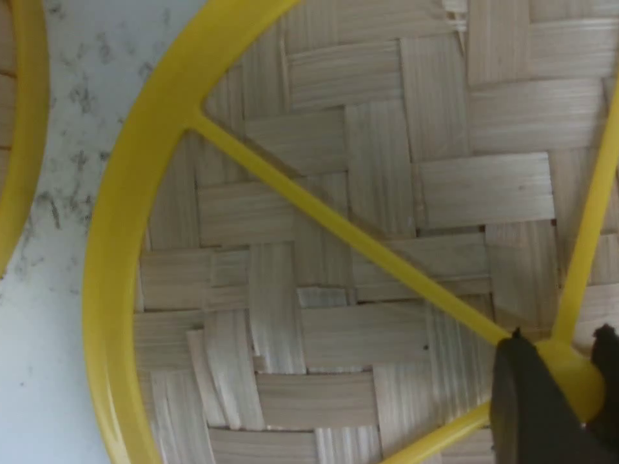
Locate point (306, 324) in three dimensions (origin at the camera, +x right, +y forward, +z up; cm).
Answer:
(-0.1, 14.6, -2.3)

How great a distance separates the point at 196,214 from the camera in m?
0.152

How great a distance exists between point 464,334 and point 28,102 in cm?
13.4

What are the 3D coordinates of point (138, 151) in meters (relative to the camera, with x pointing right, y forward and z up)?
(-0.045, 0.156, 0.021)

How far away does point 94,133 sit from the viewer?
180 mm

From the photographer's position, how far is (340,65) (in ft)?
0.473

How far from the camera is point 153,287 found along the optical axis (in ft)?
0.510

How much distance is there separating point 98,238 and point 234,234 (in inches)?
1.51

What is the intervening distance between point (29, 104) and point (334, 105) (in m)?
0.088

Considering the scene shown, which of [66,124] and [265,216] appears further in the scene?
[66,124]

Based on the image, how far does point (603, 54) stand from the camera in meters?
0.137

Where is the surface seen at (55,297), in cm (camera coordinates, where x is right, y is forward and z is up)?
(-7.8, 18.4, -2.0)

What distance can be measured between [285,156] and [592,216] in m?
0.075

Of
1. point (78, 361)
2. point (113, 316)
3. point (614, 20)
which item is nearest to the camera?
point (614, 20)

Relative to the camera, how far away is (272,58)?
149 millimetres

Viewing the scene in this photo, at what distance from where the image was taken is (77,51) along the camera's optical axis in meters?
0.178

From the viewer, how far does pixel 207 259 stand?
15.2 cm

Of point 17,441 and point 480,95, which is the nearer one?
point 480,95

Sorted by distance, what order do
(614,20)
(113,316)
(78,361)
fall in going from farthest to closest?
(78,361), (113,316), (614,20)

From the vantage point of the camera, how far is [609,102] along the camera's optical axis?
137 millimetres

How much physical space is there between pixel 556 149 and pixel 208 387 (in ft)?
0.347
